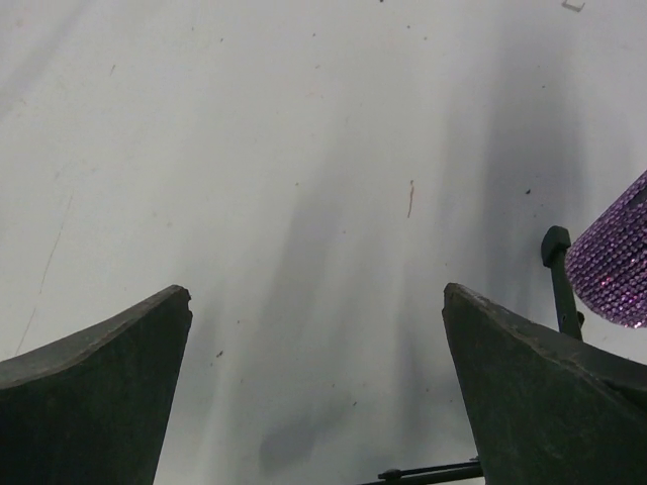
1. Determine whether the spot at pixel (573, 386) or the spot at pixel (168, 249) is closer to the camera.
the spot at pixel (573, 386)
2. Which of these is closer to the viewer: the spot at pixel (68, 61) or the spot at pixel (531, 149)?
the spot at pixel (531, 149)
3. Compute the norm of the vector from the spot at pixel (108, 346) to the spot at pixel (168, 249).
6.2 in
4. Quick check: how far is the spot at pixel (573, 386) from the spot at pixel (451, 123)?
8.8 in
